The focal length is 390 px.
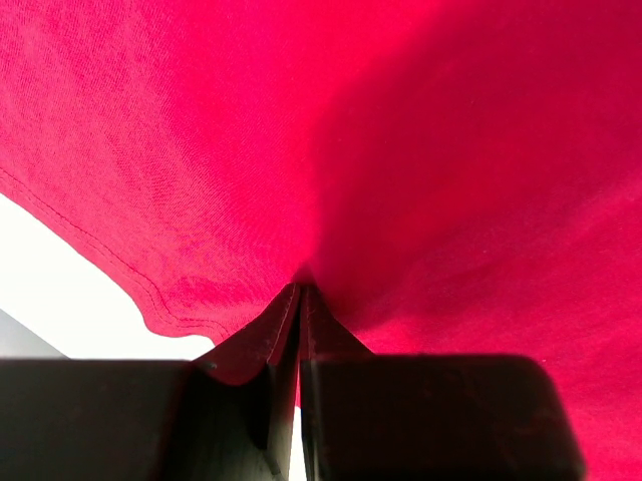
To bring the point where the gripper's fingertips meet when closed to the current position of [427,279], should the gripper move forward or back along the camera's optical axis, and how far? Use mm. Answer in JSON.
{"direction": "back", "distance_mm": 25}

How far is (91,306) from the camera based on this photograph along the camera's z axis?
22.8 centimetres

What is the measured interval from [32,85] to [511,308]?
169mm

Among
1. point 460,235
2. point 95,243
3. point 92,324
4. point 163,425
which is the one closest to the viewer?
point 163,425

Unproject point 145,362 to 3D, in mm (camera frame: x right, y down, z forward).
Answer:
(-15, 10, 34)

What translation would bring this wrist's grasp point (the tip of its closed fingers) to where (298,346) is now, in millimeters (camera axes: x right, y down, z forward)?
(1, 7, -56)

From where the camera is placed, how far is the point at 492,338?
0.425ft

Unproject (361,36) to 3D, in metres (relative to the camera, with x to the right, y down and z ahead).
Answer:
(0.010, -0.048, 0.090)

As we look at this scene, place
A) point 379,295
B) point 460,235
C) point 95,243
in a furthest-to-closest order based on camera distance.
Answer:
point 95,243, point 379,295, point 460,235

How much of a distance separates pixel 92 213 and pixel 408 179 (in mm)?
134

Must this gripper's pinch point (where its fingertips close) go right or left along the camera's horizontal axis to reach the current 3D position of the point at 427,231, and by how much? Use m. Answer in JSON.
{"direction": "right", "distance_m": 0.038}

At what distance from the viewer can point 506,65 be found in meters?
0.085

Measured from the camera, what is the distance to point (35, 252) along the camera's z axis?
0.209 metres

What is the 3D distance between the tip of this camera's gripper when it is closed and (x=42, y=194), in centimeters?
11.9

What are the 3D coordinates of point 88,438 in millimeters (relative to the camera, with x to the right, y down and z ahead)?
(-17, 15, 30)

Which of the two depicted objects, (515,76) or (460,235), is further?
(460,235)

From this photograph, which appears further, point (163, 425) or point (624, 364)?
point (624, 364)

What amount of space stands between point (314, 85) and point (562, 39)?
0.180 feet

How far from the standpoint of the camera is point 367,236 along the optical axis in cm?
12.2

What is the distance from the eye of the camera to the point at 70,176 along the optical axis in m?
0.153

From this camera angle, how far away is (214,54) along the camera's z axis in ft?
0.339

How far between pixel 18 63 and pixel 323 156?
0.333 feet

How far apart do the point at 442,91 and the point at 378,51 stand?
0.018 meters

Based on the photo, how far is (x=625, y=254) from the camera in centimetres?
9.7

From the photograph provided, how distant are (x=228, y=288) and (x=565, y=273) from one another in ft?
0.392

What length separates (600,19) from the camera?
7.3 cm

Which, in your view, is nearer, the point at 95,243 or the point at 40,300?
the point at 95,243
